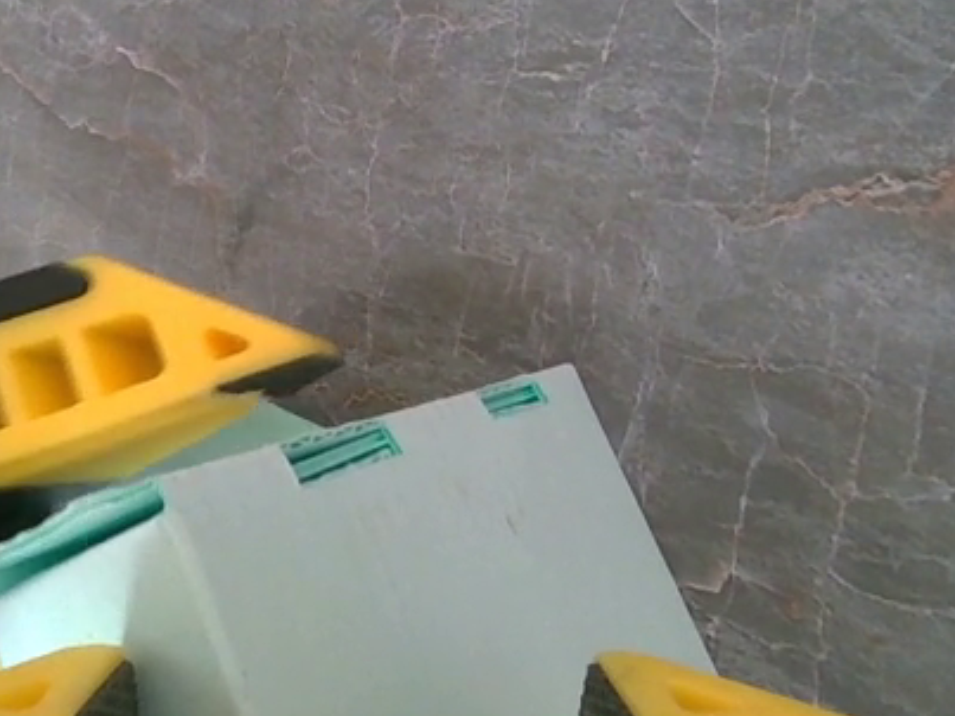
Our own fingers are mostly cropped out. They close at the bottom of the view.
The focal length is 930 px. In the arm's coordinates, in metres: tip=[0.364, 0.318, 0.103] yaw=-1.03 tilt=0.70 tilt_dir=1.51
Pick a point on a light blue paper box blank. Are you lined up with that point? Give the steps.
Light blue paper box blank: at (361, 615)
Where the gripper would land if lowered straight down: (489, 613)
Offset right in the image ≈ -0.007 m
Offset up in the image ≈ 0.003 m
Image right, in the arm's axes = (cos(yaw), sin(yaw)) = (cos(-1.03), sin(-1.03)) = (0.515, -0.857)
Image up, in the arm's axes = (-sin(yaw), cos(yaw)) = (0.857, 0.515)
Move = offset right · image right + offset up · image up = -0.007 · (0.515, -0.857) + 0.003 · (0.857, 0.515) = (-0.001, 0.008) m
New position = tip + move = (0.364, 0.318) + (-0.001, 0.008) = (0.363, 0.326) m
Distance to move = √((-0.001)² + 0.008²) = 0.008 m
Lined up (within 0.02 m)? 0.008 < 0.02, so yes
